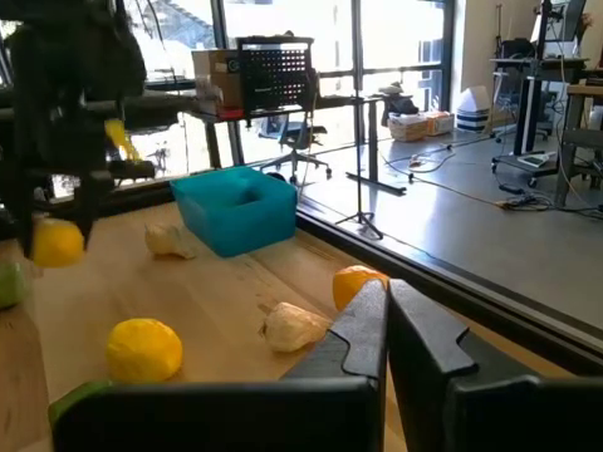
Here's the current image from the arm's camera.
**To bring the blue basket at pixel x=233, y=220 over to the yellow lemon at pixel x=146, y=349, does the robot need to move it down or up in the image?**
Down.

**Which way do you shift the gripper sideways to widen the gap between it and the yellow lemon?**
Right.

**The blue basket at pixel x=233, y=220 stays still: does the gripper need to go right to line up with it?**
No.

**Destination is the blue basket at pixel x=233, y=220. Moving the yellow lemon there: closer to the camera or farther from the camera?**
Farther.

